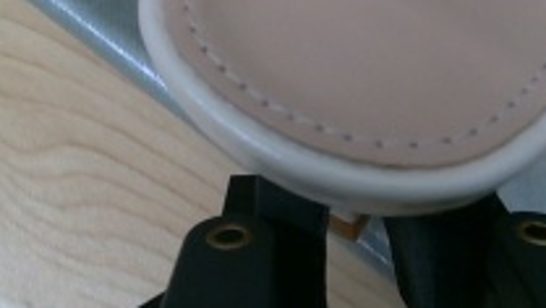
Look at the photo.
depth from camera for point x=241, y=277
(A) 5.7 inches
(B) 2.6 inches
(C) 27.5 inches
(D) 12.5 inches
(B) 2.6 inches
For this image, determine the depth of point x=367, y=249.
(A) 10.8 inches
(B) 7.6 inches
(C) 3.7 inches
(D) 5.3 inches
(D) 5.3 inches
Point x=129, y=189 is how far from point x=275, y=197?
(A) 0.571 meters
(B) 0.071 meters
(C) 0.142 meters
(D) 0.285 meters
(B) 0.071 meters
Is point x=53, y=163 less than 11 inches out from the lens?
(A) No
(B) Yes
(B) Yes
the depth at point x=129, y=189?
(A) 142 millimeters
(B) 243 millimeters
(A) 142 millimeters
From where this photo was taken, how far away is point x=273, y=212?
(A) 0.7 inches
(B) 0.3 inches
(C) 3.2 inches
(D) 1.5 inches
(C) 3.2 inches
